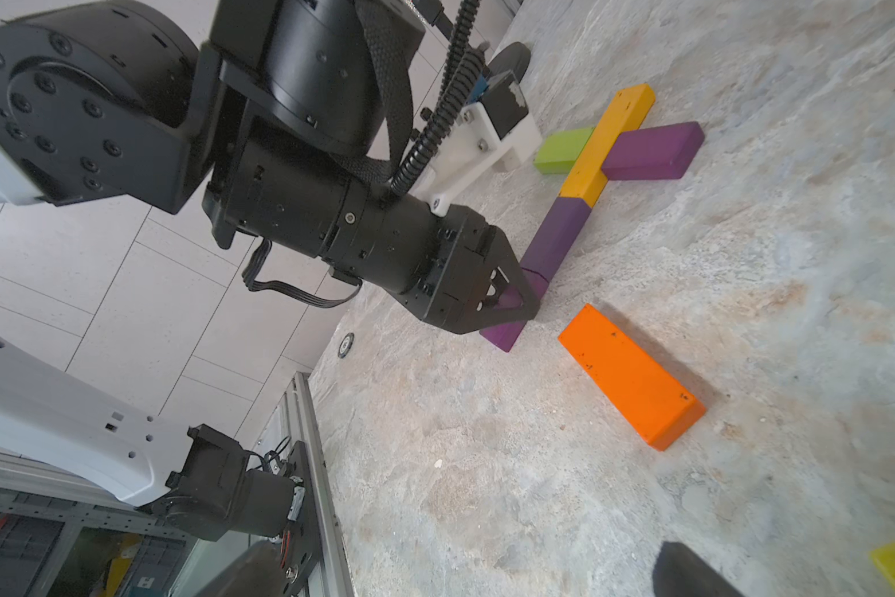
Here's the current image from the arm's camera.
[request] Where is the lime block seen at (562, 149) left-right relative to the gripper fingers, and how far? Answer in a sentence.
[reply] The TCP must translate sideways to align with the lime block seen at (562, 149), by 82 millimeters to the right.
[request] Estimate the vertical offset, in the gripper's own frame, from the end-effector axis to the lime block seen at (562, 149). Answer in a sentence.
[reply] Seen from the wrist camera, the lime block seen at (562, 149) sits off the gripper axis vertically, at 74 millimeters up.
[request] How far are the tips of the gripper jaws from the purple block seen at (503, 335)? Answer in a sentence.
[reply] The Euclidean distance from the gripper fingertips to the purple block seen at (503, 335) is 214 millimeters.
[request] Would the hand remain short of the lime block seen at (562, 149) following a 200 millimeters forward move along its axis? True or false?
[reply] true
